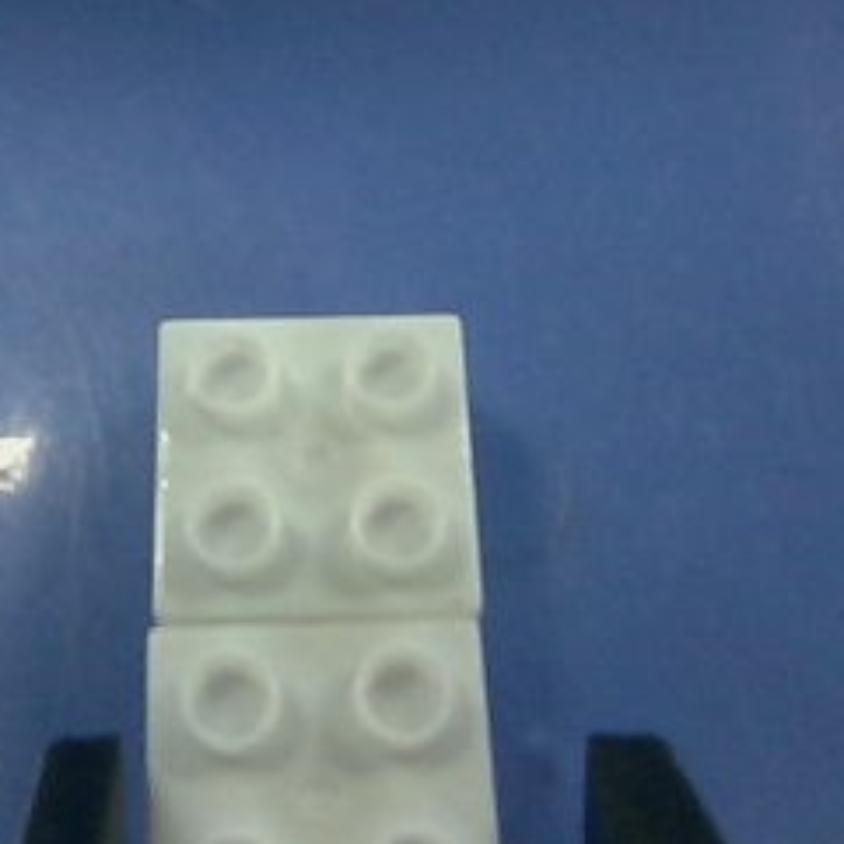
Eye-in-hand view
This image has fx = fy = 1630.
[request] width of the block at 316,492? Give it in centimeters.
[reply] 3.1cm
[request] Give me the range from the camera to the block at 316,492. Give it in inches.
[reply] 6.4in
